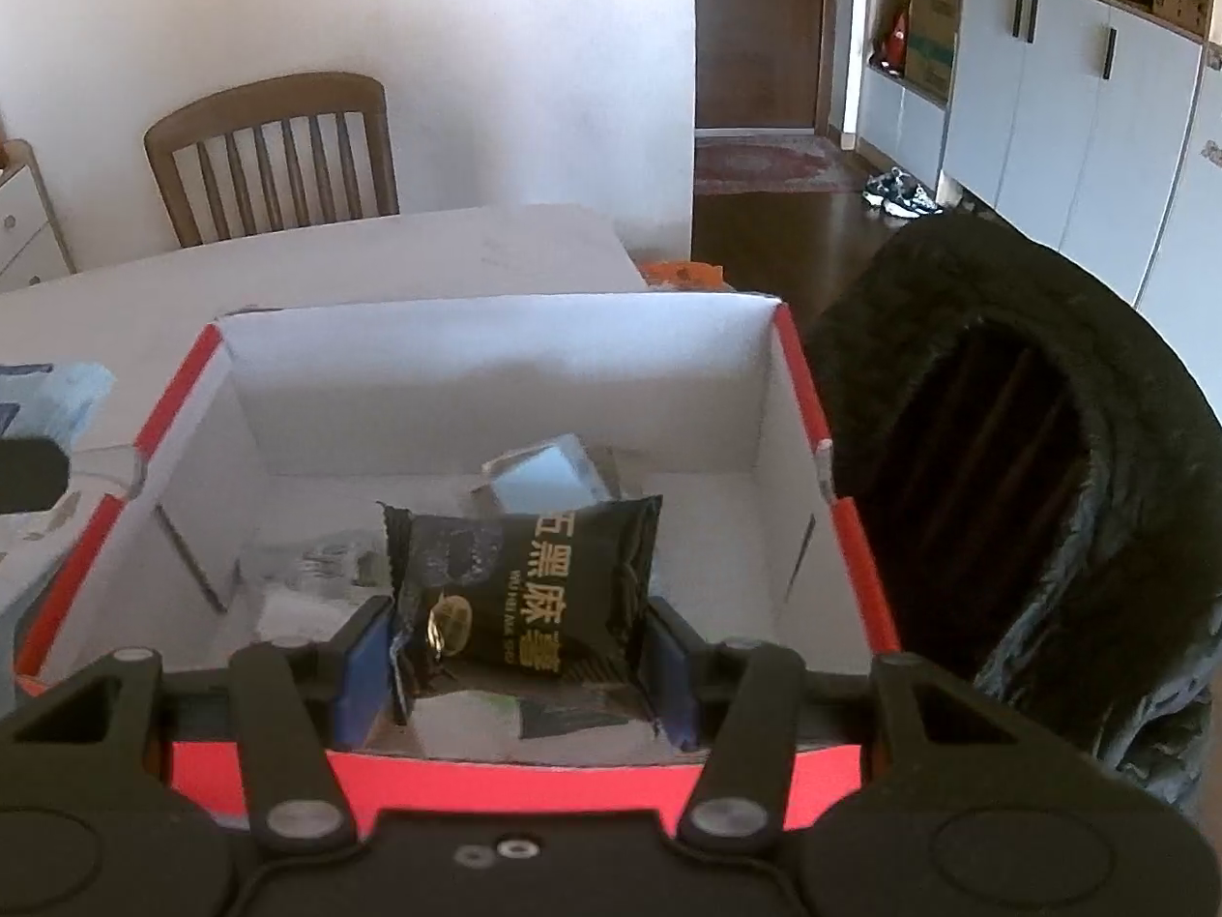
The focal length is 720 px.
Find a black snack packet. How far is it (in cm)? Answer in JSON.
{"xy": [506, 601], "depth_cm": 12.9}
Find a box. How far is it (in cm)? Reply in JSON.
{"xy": [935, 7], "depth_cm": 183.7}
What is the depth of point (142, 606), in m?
0.27
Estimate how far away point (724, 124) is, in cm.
278.1
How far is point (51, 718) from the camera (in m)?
0.07
